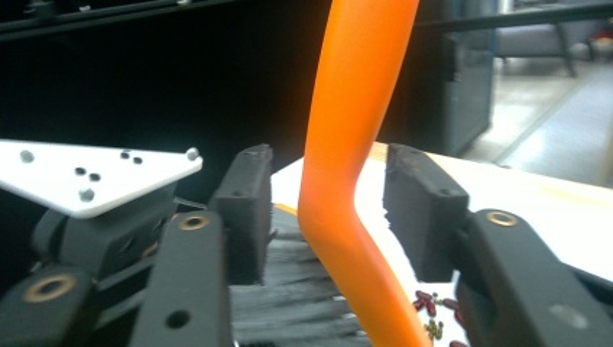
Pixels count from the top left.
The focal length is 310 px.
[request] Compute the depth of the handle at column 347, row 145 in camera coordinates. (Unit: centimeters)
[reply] About 8.8 centimeters.
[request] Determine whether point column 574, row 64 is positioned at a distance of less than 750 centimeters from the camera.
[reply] yep
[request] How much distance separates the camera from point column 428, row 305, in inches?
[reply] Looks like 11.4 inches.
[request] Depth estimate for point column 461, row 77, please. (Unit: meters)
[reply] Close to 1.559 meters.
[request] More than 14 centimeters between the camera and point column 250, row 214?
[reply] nope
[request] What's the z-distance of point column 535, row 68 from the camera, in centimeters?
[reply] 311.9 centimeters from the camera.
